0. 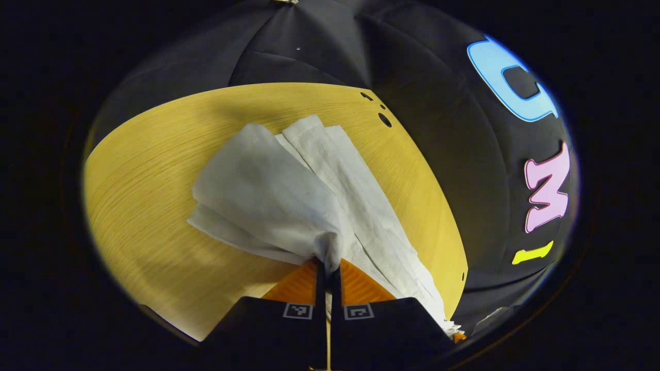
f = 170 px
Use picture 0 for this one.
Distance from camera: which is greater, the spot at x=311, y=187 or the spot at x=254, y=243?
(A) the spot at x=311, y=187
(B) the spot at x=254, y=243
A

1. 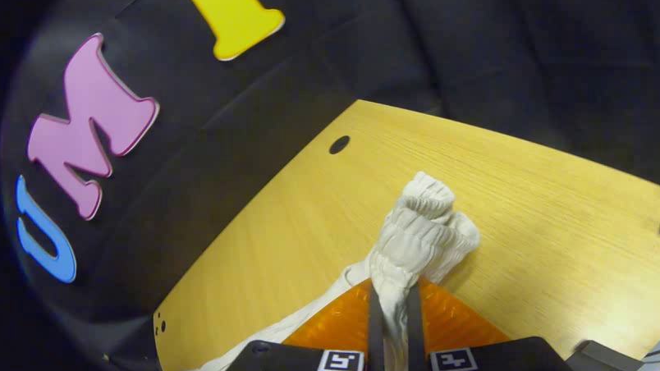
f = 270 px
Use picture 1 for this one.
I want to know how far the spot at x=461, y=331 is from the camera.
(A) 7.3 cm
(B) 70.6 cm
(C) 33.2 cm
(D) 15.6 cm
A

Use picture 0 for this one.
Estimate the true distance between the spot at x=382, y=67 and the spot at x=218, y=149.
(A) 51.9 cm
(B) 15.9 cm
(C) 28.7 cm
A

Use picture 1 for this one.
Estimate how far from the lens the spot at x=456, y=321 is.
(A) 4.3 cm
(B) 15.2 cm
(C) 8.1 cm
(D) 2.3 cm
C

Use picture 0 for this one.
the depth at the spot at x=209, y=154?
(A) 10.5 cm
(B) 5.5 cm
A

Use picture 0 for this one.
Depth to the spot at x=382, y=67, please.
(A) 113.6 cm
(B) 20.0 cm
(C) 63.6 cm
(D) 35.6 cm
D

